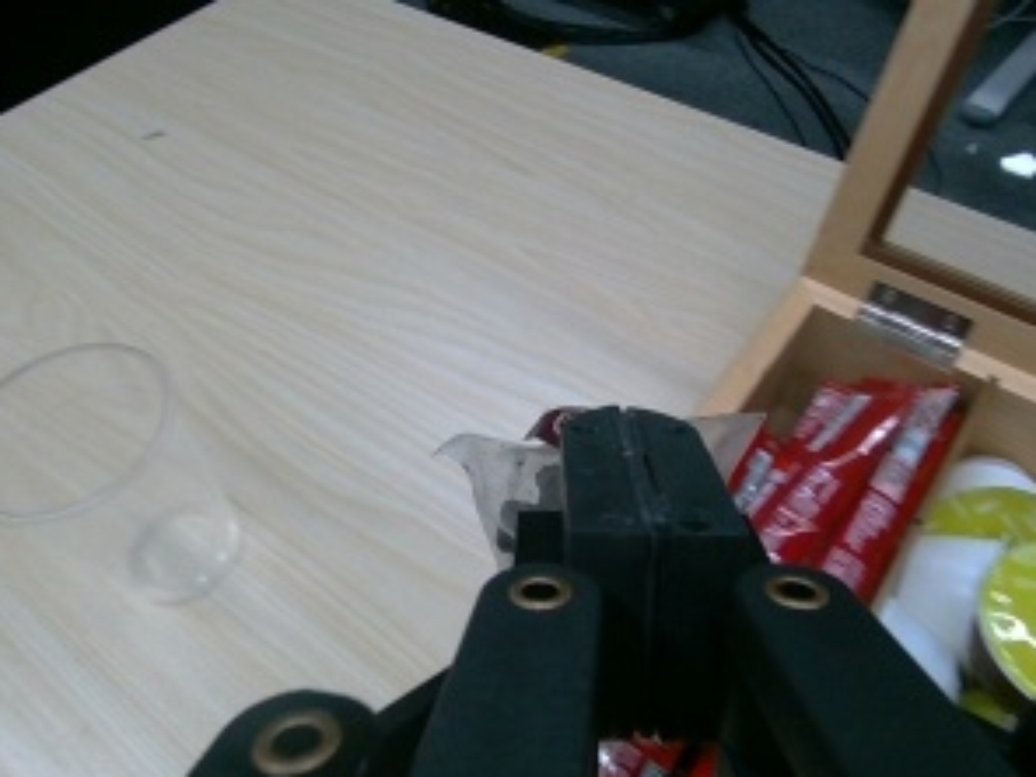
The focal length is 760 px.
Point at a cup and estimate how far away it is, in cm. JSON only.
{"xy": [75, 456], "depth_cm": 28.8}
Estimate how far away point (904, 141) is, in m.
0.262
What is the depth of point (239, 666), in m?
0.292
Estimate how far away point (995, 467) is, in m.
0.274
